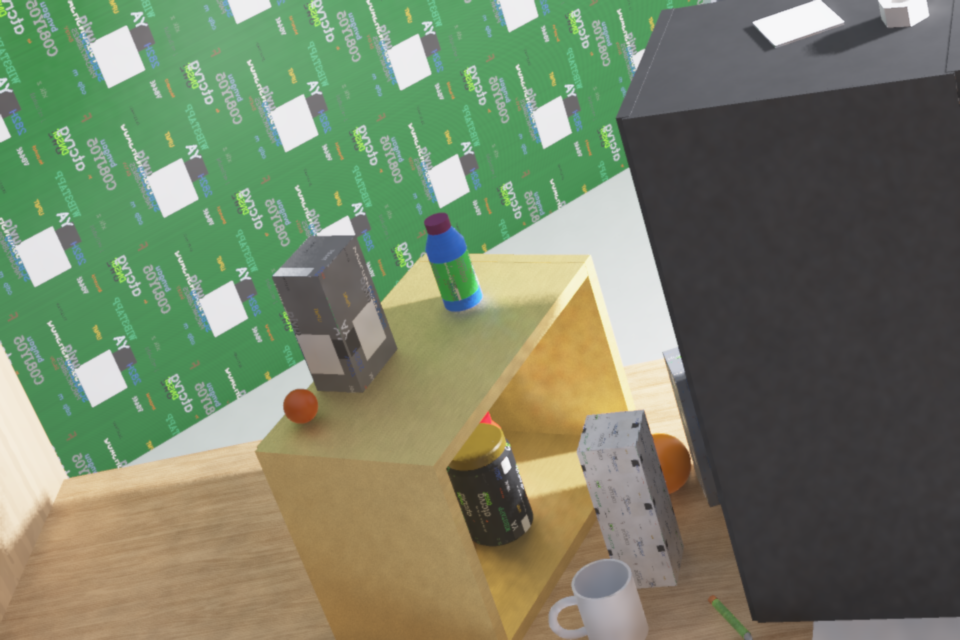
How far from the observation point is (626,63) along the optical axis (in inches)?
180.47

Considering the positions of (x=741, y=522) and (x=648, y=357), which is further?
(x=648, y=357)

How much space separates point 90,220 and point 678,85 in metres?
2.48

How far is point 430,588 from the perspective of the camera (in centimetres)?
197.8

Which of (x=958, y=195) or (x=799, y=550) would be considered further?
(x=799, y=550)

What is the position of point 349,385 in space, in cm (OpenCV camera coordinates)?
(-14.9, 7.5, 202.2)

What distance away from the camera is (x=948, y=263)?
5.327 feet

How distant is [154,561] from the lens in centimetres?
236.8

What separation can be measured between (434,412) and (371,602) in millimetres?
257

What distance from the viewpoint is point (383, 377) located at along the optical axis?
2036mm

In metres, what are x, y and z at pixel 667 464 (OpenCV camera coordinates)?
(0.226, 0.174, 2.133)

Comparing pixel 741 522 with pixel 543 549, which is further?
pixel 543 549

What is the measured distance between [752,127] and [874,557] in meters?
0.51

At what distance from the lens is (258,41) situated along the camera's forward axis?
157.44 inches

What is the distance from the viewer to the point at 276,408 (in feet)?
13.64

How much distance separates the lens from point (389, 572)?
2.00 metres

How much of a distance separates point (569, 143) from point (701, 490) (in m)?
2.49
